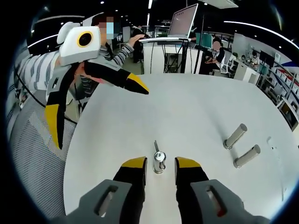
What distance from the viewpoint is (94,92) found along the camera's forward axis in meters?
0.332

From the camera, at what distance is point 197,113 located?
248mm

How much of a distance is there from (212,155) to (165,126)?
123mm

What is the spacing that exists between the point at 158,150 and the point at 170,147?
0.025 metres

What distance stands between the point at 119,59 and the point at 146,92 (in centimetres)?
48.9

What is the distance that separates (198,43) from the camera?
1260mm

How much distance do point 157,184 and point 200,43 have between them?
1833 mm

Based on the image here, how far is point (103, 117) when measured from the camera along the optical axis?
0.774 ft

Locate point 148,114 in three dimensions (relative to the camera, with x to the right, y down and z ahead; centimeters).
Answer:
(-1.8, 0.1, 24.5)

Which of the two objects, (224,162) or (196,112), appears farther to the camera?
(196,112)

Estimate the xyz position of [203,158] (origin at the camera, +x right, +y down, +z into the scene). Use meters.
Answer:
(0.091, 0.083, 0.160)

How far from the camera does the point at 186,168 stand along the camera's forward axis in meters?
0.081

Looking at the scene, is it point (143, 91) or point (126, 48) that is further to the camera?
point (126, 48)

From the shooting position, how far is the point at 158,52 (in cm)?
159.8

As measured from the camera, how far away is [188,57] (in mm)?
1612

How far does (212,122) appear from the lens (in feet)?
0.743

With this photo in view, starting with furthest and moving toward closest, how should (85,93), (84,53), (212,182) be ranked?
1. (85,93)
2. (84,53)
3. (212,182)

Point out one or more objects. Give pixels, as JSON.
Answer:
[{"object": "thin wire cotter pin", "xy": [156, 146]}]
